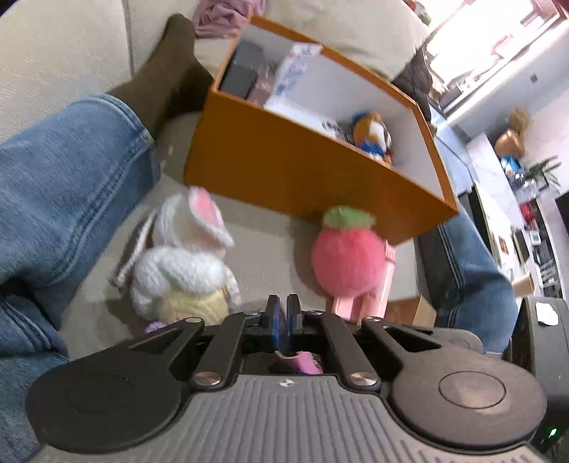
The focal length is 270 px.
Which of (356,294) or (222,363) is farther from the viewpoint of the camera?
(356,294)

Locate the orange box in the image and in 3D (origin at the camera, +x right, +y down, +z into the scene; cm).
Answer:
(302, 171), at (1.3, -5.8, 22.0)

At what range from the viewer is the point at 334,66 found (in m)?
0.30

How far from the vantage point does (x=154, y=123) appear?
0.23 m

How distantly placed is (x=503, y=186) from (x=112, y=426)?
2612 millimetres

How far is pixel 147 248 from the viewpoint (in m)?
0.19

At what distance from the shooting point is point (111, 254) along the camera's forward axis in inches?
7.59

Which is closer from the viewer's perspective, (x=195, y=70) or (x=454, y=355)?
(x=454, y=355)

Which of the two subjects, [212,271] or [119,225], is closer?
[212,271]

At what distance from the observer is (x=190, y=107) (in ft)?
0.93

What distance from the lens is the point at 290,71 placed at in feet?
0.99

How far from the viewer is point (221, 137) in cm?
18.4

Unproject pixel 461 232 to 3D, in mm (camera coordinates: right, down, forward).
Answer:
(276, -13, 355)

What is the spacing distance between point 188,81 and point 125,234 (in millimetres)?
202

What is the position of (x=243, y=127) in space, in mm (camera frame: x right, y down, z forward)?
(-31, -81, 176)

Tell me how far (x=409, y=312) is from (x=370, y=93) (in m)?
0.30

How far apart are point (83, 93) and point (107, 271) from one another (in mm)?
193

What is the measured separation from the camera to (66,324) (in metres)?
0.15
